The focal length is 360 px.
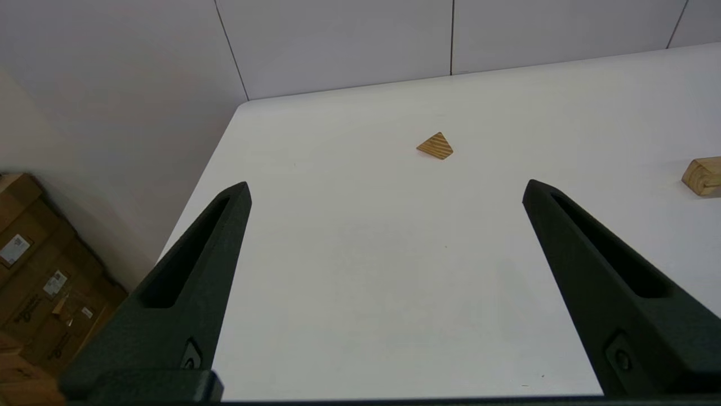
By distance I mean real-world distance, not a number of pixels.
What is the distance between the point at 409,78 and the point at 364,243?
0.44m

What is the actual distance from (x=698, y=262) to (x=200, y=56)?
76.7 cm

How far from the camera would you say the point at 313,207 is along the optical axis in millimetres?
449

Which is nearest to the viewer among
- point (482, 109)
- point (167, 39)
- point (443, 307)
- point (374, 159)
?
point (443, 307)

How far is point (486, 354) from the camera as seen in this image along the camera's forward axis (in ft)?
0.94

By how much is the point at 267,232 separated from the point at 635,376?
15.38 inches

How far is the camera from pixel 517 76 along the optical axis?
664 mm

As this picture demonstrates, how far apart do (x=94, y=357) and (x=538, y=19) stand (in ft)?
2.52

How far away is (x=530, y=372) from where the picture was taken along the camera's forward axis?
27.1 centimetres

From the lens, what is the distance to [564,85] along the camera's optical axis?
0.62m

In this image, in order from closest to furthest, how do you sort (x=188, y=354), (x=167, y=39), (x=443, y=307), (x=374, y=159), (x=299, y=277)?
(x=188, y=354)
(x=443, y=307)
(x=299, y=277)
(x=374, y=159)
(x=167, y=39)

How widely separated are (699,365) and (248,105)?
29.04 inches

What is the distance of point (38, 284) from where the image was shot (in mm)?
903

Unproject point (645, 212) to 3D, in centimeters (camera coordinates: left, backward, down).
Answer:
(-29.5, -38.0, 0.5)

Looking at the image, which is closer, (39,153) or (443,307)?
(443,307)

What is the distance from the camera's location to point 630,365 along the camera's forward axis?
7.3cm

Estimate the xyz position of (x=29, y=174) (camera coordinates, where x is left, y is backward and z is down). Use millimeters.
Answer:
(840, -898, -82)

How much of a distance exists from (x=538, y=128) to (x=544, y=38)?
9.93 inches

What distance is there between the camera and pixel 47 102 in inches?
28.08

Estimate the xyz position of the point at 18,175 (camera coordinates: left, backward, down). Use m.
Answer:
(0.845, -0.878, -0.078)

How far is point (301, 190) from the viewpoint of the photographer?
47.6cm

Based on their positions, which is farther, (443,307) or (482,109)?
(482,109)

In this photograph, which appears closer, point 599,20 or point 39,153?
point 599,20
